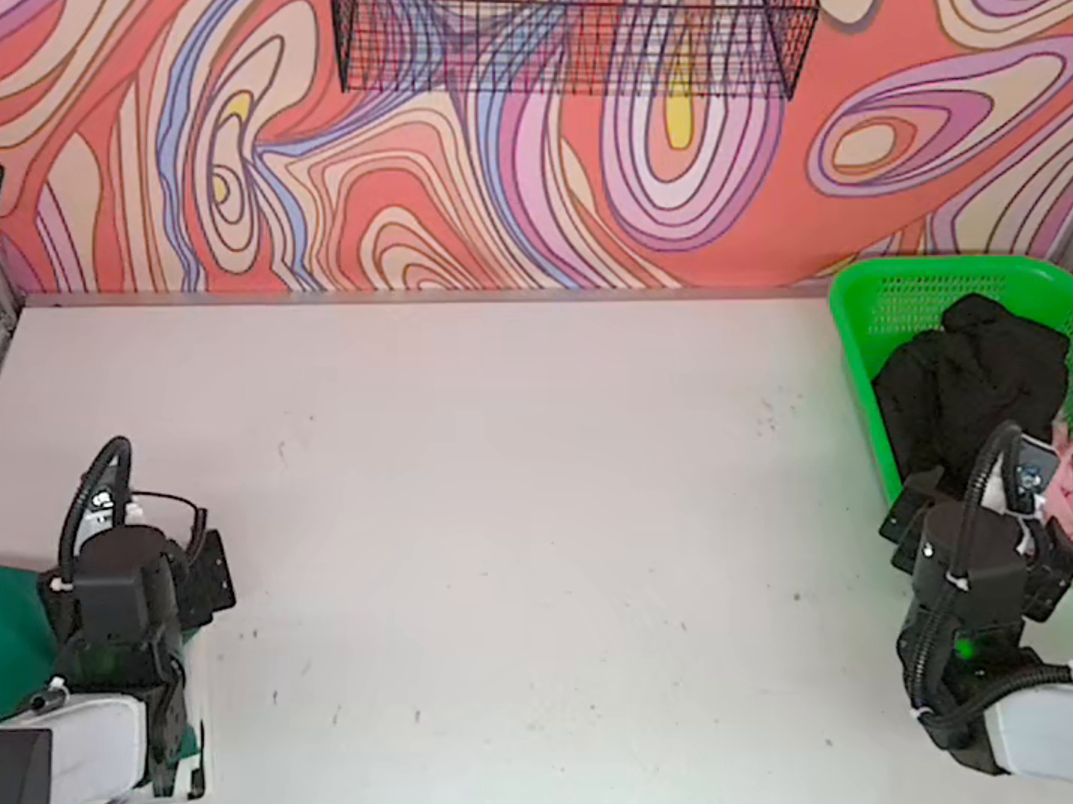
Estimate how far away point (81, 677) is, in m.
0.730
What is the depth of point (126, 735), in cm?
65.1
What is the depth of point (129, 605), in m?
0.714
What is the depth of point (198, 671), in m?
0.927
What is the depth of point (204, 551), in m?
0.884
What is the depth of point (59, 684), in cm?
62.3
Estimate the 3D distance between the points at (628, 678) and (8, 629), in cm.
50.5
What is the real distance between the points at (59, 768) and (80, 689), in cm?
15.3
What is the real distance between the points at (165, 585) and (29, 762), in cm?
28.9
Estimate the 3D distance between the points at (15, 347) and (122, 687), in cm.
62.3
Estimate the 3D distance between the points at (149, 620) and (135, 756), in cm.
10.6
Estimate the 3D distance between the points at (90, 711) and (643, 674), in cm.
48.4
